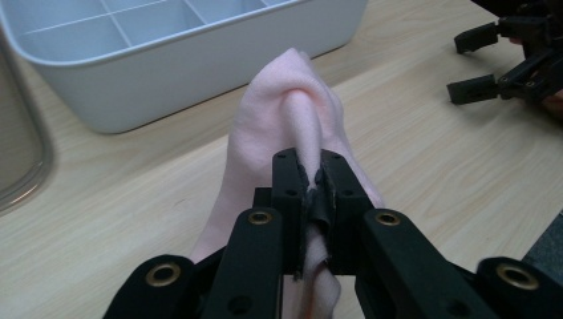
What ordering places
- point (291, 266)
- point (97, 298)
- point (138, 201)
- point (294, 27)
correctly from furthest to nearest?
point (294, 27) → point (138, 201) → point (97, 298) → point (291, 266)

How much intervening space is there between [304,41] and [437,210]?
192mm

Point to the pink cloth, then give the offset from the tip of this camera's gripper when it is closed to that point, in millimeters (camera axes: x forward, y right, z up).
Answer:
(279, 126), offset (5, -10, 21)

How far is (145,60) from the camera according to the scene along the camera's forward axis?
0.619 feet

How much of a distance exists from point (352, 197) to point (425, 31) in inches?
15.00

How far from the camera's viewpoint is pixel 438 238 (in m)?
0.219

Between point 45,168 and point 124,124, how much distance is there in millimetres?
62

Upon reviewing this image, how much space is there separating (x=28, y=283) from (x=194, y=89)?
170 mm

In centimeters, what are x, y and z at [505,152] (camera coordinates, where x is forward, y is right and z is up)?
(27.4, 21.5, 0.7)

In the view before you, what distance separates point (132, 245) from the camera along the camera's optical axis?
0.192m

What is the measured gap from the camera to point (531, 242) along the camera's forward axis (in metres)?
0.226

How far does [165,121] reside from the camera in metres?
0.248

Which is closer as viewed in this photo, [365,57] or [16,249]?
[16,249]

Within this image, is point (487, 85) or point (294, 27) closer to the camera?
point (294, 27)

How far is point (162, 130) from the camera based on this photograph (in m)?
0.243

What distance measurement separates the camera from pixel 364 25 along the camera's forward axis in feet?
1.184

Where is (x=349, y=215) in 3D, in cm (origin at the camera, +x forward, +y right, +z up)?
(7.9, 1.9, -1.5)

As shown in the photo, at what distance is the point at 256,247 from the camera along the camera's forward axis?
0.062 meters
